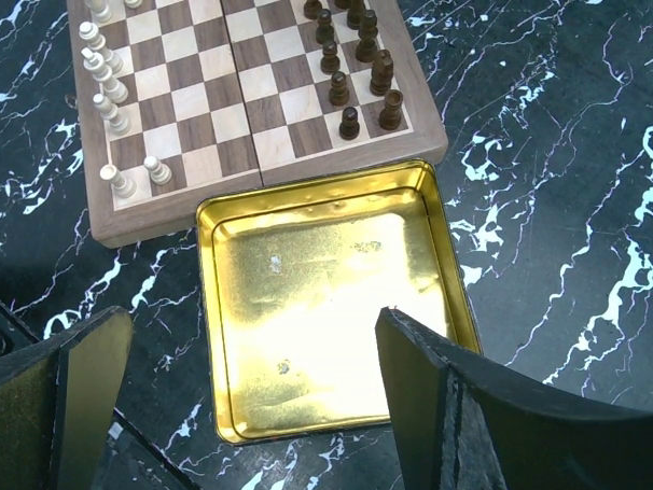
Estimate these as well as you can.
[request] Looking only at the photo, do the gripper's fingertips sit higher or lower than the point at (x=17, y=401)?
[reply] higher
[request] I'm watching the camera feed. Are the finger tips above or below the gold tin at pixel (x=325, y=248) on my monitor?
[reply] below
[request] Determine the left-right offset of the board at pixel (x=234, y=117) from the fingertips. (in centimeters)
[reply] 2.2 centimeters left
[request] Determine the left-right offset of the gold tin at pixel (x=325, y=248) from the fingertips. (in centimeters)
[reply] 5.0 centimeters right
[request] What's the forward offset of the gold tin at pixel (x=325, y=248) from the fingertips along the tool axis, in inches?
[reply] 6.2 inches
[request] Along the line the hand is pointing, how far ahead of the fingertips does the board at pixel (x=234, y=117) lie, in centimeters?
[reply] 25.3 centimeters
